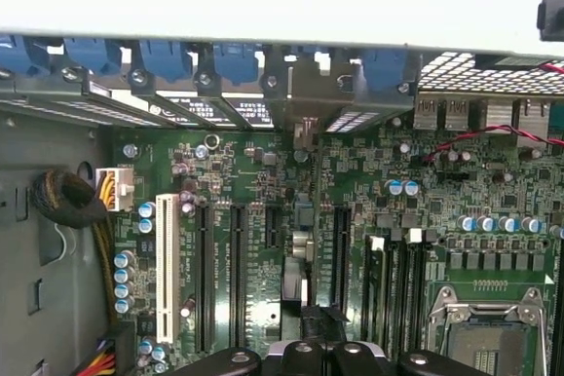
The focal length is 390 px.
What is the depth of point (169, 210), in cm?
21.7
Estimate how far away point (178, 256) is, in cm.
22.7
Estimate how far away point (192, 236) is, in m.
0.23
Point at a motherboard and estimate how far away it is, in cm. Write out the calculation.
Pixel: (431, 247)
Endpoints: (116, 243), (562, 257)
Apparent size = √((562 − 116)² + (257 − 243)²) = 446 px
Physical size ≈ 27.6 cm
Distance from the camera = focal length × physical size ÷ apparent size = 390 × 27.6 ÷ 446 = 24.1 cm
